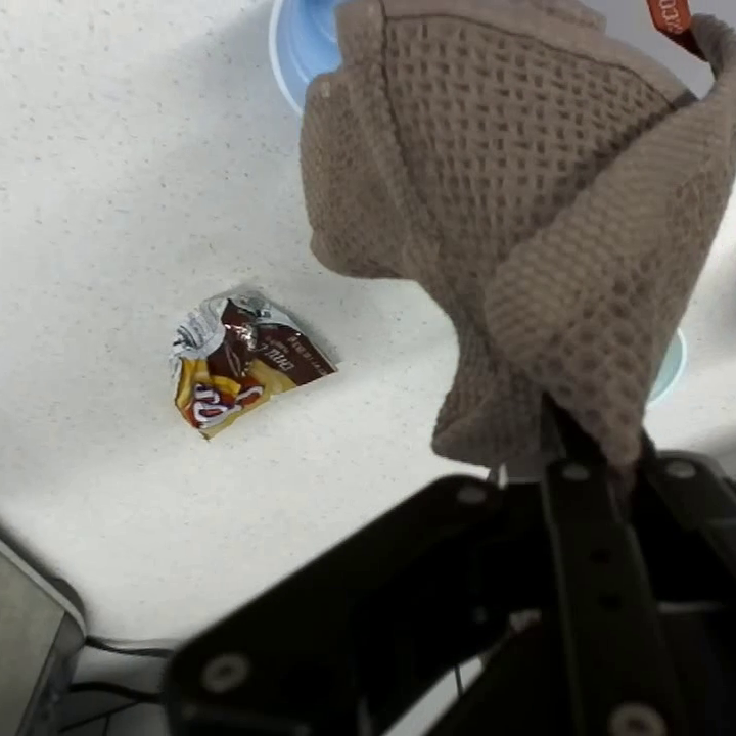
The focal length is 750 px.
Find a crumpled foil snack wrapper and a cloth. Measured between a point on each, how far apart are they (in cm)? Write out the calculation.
Crumpled foil snack wrapper: at (245, 357), depth ≈ 51.0 cm
Cloth: at (525, 185), depth ≈ 15.1 cm
Difference across the image ≈ 15.9 cm
Depth difference = 51.0 - 15.1 = 35.9 cm
Distance = √(difference across the image² + depth difference²) = √(15.9² + 35.9²) = 39.3 cm
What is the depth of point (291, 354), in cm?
54.5
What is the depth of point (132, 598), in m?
0.715
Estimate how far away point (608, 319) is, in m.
0.138
